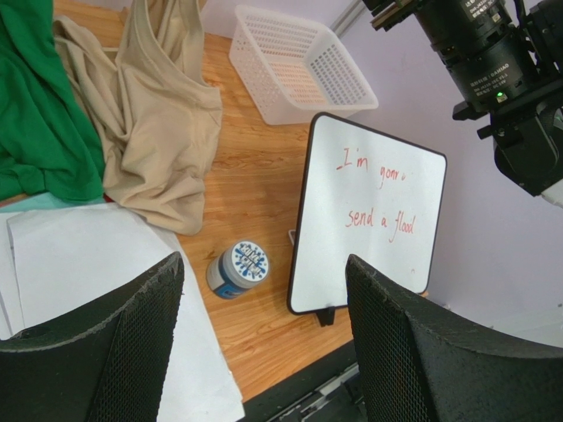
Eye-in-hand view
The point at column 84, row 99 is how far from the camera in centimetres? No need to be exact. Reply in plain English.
From the look of it, the point at column 84, row 99 is 47 cm from the camera.
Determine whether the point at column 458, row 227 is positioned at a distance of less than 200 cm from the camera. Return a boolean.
True
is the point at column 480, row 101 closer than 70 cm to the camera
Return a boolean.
True
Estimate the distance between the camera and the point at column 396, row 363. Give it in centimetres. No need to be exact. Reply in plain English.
From the look of it, the point at column 396, row 363 is 9 cm from the camera.
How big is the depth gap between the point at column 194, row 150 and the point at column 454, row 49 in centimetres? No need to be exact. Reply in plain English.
Along the optical axis, the point at column 194, row 150 is offset behind the point at column 454, row 49 by 26 cm.
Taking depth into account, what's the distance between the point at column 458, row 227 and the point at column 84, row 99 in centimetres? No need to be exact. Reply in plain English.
The estimated distance from the point at column 84, row 99 to the point at column 458, row 227 is 77 cm.
